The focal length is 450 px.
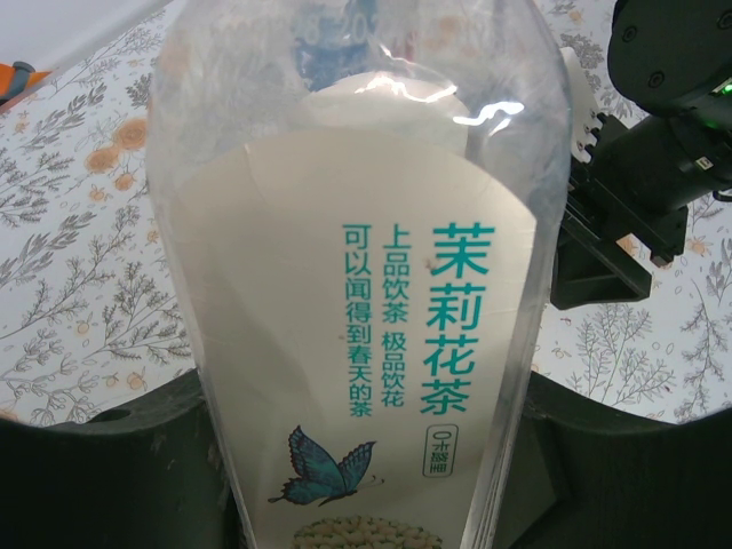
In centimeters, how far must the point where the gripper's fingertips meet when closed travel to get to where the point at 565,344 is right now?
27.5

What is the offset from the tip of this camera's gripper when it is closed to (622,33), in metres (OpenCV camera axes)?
(0.114, -0.125, 0.046)

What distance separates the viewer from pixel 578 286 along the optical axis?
0.320m

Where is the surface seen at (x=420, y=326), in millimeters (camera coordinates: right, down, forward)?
(8, 7, 61)

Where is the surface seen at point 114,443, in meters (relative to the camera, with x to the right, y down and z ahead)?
(-0.029, 0.020, 0.052)

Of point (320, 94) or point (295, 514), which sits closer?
point (320, 94)

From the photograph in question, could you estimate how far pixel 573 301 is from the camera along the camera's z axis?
1.085ft

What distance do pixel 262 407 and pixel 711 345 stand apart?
1.399 feet

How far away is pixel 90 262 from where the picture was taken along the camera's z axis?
0.393 m

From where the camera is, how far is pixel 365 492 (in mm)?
75

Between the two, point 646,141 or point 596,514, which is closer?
point 596,514

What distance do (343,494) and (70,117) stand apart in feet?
1.732

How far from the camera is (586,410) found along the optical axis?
3.00 inches

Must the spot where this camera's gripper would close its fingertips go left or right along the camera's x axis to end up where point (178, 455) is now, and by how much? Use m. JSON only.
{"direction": "left", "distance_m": 0.030}

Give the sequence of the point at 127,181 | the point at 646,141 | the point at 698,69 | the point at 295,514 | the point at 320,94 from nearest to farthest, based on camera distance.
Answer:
the point at 320,94, the point at 295,514, the point at 698,69, the point at 646,141, the point at 127,181

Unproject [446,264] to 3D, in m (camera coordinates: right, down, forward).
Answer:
(0.011, -0.001, 0.058)

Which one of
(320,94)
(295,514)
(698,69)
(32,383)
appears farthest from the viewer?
(32,383)

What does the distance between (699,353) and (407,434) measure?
0.401 m

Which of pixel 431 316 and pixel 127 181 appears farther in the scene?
pixel 127 181

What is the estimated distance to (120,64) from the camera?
19.34 inches

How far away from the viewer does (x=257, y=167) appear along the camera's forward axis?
0.054 m

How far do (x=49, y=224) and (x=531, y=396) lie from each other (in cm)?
46.0

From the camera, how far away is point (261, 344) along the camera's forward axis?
64 mm

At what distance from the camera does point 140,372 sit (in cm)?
35.4

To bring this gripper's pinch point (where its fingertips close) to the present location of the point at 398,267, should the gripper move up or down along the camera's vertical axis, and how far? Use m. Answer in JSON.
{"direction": "up", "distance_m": 0.020}

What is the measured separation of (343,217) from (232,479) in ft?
0.191

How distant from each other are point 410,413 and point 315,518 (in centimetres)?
2.9
